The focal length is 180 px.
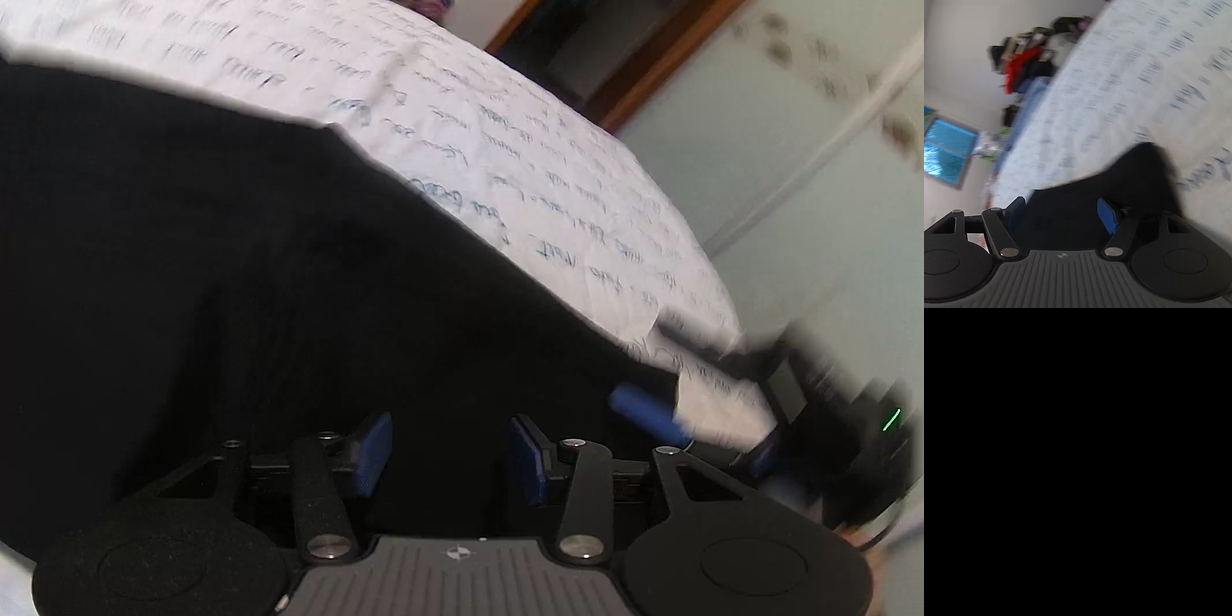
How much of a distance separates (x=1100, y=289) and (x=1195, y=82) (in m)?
0.15

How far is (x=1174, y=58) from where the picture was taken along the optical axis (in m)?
0.14

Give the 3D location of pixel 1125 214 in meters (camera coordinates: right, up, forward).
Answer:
(0.026, -0.032, 0.089)

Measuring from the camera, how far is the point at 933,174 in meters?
1.94

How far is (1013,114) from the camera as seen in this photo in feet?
9.23

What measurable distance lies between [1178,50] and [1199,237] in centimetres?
16.7

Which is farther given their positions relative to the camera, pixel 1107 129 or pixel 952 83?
pixel 952 83

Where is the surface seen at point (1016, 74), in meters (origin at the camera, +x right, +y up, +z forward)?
(-0.654, 0.876, 1.728)

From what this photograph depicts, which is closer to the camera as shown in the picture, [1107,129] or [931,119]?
[1107,129]

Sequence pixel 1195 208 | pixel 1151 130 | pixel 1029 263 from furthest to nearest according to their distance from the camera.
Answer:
pixel 1151 130, pixel 1195 208, pixel 1029 263

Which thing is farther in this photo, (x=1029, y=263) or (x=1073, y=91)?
(x=1073, y=91)

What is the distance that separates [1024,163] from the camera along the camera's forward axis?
52.8 centimetres

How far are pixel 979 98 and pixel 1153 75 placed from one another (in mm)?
3236

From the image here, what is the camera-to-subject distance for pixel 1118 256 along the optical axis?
0.05 metres

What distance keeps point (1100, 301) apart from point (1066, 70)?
54.8 centimetres

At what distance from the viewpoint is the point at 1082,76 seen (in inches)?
13.96

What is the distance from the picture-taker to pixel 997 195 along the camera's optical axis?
0.85 metres

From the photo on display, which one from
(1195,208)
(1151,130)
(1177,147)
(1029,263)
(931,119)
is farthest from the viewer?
(931,119)

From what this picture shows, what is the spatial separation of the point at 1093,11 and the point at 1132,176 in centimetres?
239.3

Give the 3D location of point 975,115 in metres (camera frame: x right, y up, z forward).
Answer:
(-1.803, 0.694, 2.744)

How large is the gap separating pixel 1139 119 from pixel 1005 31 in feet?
8.43

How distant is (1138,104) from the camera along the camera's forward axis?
171mm

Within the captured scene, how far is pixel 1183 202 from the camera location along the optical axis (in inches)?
3.90
